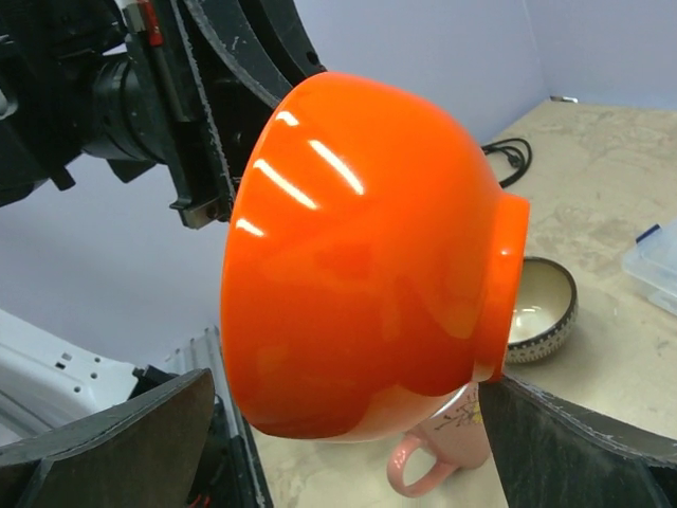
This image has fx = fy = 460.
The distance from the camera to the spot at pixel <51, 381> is 411mm.
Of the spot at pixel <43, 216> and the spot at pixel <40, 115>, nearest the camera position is the spot at pixel <40, 115>.
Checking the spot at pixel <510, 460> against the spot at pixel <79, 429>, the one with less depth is the spot at pixel <79, 429>.
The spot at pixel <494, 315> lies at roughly 105mm from the camera.
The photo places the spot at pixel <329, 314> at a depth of 96mm.
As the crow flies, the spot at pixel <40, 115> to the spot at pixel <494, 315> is 262mm.
